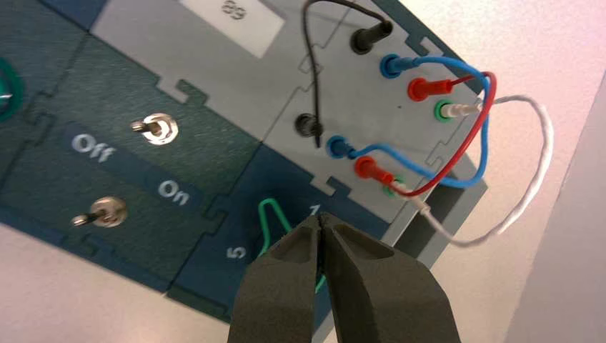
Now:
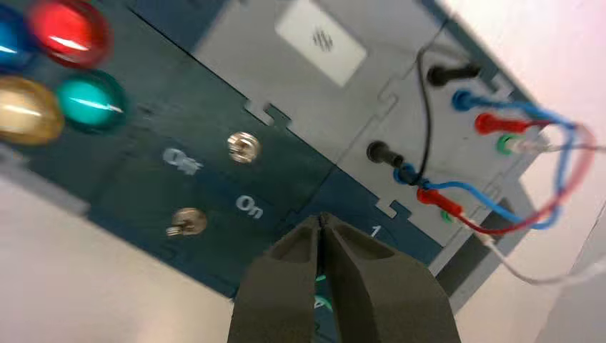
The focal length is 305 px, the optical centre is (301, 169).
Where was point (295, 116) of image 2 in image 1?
[212, 93]
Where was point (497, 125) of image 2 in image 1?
[428, 89]
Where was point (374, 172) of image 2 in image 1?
[305, 148]
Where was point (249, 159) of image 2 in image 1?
[167, 141]
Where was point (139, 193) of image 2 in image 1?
[48, 185]
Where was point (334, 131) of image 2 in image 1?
[257, 106]
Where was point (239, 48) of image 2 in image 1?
[141, 22]
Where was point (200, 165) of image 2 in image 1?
[113, 150]
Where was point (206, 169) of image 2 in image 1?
[121, 154]
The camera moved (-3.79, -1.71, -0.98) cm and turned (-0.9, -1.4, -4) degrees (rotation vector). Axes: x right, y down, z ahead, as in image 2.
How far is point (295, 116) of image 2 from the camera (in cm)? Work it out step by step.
Match in image 1: (212, 93)
Lens distortion: small
With the camera's turn undone = (212, 93) rotated by (0.9, 1.4, 4) degrees = (225, 83)
Shift in x = 225 - 295 = -70 px
Pixels from centre = 225 - 301 = -76 px
Depth = (focal length * move right - pixels from centre * move ahead) / shift = (305 * (-3.79) - (-76) * (-0.98)) / (-70) = (-1155.95 - 74.48) / (-70) = -1230.43 / (-70) = 17.6 cm
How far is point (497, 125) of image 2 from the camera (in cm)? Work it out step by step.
Match in image 1: (428, 89)
Lens distortion: small
With the camera's turn undone = (428, 89) rotated by (0.9, 1.4, 4) degrees = (443, 92)
Shift in x = 443 - 497 = -54 px
Pixels from centre = 443 - 301 = 142 px
Depth = (focal length * move right - pixels from centre * move ahead) / shift = (305 * (-3.79) - 142 * (-0.98)) / (-54) = (-1155.95 - (-139.16)) / (-54) = -1016.79 / (-54) = 18.8 cm
